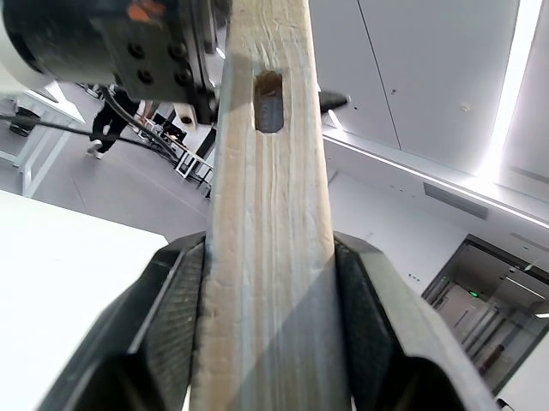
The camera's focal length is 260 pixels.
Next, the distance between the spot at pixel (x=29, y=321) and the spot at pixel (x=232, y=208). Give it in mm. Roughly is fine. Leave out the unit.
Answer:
420
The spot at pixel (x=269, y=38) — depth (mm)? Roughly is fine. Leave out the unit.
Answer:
113
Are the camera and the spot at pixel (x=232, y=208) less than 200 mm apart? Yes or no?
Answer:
yes
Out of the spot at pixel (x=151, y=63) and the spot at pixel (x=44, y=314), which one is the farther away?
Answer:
spot at pixel (x=44, y=314)
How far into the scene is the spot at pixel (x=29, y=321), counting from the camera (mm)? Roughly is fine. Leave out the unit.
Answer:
339
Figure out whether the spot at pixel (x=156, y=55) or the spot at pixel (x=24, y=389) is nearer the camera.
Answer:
spot at pixel (x=156, y=55)
